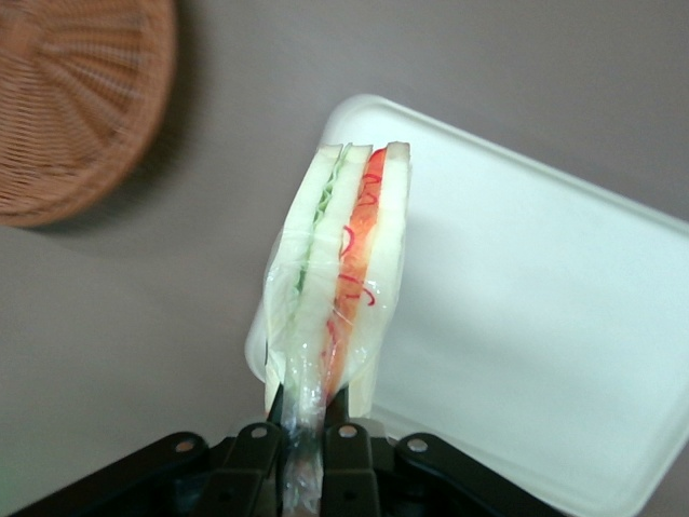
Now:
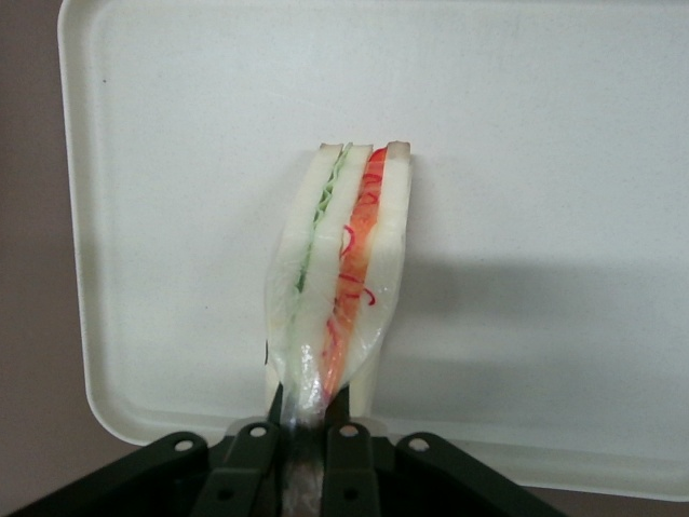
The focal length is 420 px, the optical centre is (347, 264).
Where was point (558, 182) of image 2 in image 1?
[592, 313]
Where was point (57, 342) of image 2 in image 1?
[233, 300]
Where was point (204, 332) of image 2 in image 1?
hidden
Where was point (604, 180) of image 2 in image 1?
[618, 321]
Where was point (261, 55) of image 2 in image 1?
[447, 176]
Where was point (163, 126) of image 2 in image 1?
hidden
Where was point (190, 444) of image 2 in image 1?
on the gripper
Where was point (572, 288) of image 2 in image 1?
[577, 377]
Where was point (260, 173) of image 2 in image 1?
[417, 244]
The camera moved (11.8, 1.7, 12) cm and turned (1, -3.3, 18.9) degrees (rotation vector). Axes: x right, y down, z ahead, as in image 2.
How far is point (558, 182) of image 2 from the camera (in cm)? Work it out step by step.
Same point in image 1: (592, 313)
Lens distortion: small
With the camera's turn undone = (592, 313) rotated by (-1, 3.3, -18.9) degrees = (629, 233)
Shift in x = 629 - 558 = 71 px
Pixels from centre = 629 - 347 = 282 px
Depth = (focal length * move right - pixels from centre * move ahead) / shift = (420 * 11.8 - 282 * 12) / 71 = (4956 - 3384) / 71 = 1572 / 71 = 22.1 cm
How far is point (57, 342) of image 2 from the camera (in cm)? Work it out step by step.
Same point in image 1: (233, 300)
Lens distortion: small
With the camera's turn undone = (233, 300) rotated by (-1, 3.3, -18.9) degrees = (277, 337)
Shift in x = 277 - 57 = 220 px
Pixels from centre = 277 - 347 = -70 px
Depth = (focal length * move right - pixels from centre * move ahead) / shift = (420 * 11.8 - (-70) * 12) / 220 = (4956 - (-840)) / 220 = 5796 / 220 = 26.3 cm
